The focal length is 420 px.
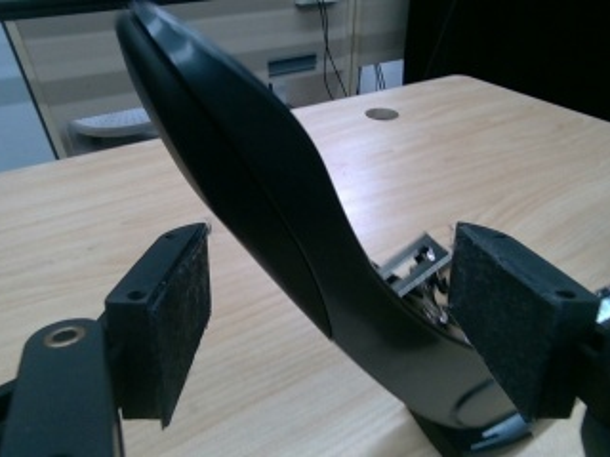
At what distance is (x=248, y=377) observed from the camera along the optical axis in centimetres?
26.2

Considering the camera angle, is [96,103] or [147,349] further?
[96,103]

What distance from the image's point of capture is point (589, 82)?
1.200 m

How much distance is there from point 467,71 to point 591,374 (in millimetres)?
1659

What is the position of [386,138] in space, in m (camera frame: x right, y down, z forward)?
(0.106, -0.119, 0.548)

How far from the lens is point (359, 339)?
11.8 cm

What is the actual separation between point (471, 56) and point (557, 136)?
1091 millimetres

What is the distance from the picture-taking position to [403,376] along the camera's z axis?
0.439 ft

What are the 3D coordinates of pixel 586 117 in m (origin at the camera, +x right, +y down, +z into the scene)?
(0.399, -0.159, 0.601)

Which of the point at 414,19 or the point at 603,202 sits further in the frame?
the point at 414,19

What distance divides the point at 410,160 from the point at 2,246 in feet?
1.423

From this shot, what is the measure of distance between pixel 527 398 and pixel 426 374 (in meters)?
0.051

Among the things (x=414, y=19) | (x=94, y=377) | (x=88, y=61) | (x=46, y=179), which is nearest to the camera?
(x=94, y=377)

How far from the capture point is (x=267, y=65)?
5.204 ft

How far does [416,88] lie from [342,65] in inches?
42.83

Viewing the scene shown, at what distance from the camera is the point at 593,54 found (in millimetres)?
1169

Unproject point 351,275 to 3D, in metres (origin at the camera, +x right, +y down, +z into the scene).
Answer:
(0.011, 0.011, 0.102)

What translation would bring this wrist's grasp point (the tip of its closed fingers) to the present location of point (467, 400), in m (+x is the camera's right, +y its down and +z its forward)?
(0.056, 0.058, 0.044)

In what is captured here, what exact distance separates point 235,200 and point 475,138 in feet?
1.737

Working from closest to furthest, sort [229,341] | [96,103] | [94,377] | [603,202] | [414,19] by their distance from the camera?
[94,377] < [229,341] < [603,202] < [96,103] < [414,19]

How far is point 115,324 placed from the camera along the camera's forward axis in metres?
0.068

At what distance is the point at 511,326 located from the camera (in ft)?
0.262

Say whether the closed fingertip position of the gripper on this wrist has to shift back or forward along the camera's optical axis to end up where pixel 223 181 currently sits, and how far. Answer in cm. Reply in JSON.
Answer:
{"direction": "back", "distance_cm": 3.1}

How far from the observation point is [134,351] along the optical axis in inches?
2.71

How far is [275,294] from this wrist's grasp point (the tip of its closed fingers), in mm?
214

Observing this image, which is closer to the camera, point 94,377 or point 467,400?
point 94,377

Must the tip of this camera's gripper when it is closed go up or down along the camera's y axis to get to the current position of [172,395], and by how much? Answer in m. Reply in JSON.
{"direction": "down", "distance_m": 0.024}
